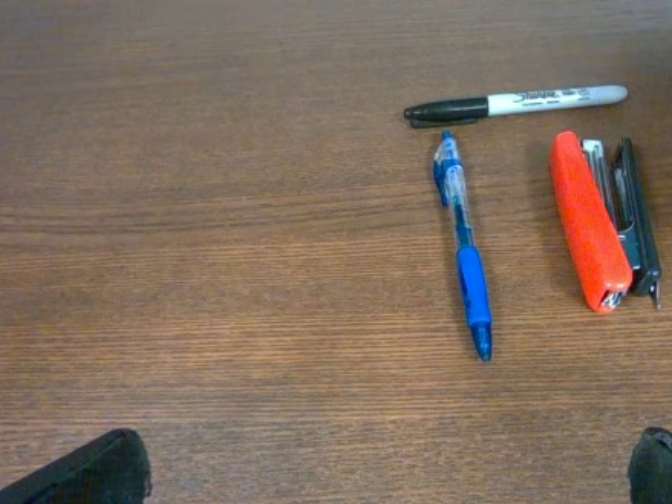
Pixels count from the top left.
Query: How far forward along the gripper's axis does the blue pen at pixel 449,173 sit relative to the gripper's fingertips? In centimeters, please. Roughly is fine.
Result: ~20 centimeters
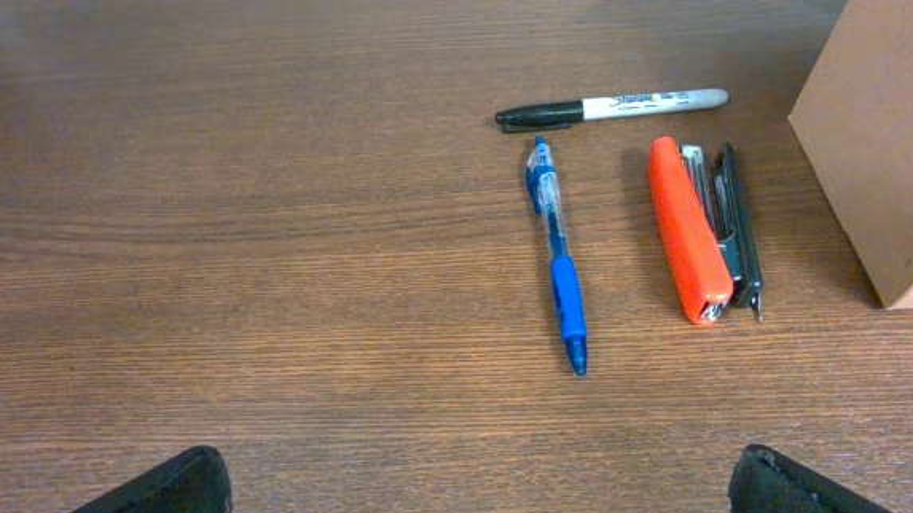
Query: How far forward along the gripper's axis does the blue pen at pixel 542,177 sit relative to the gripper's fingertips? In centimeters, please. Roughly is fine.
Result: ~20 centimeters
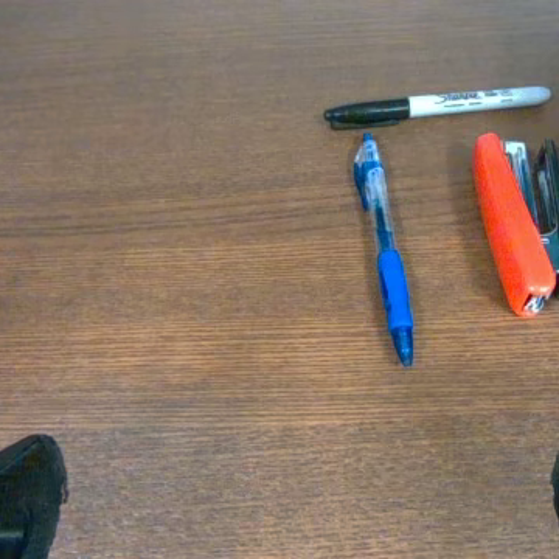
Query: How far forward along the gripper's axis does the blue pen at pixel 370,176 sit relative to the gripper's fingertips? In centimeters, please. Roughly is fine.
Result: ~20 centimeters
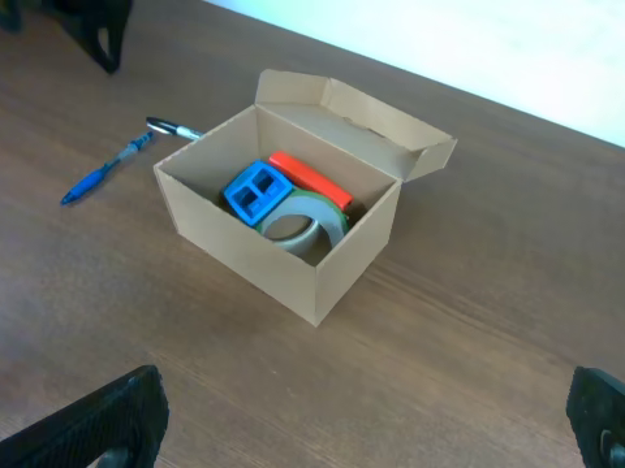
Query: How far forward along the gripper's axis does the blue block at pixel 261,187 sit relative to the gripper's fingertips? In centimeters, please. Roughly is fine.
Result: ~32 centimeters
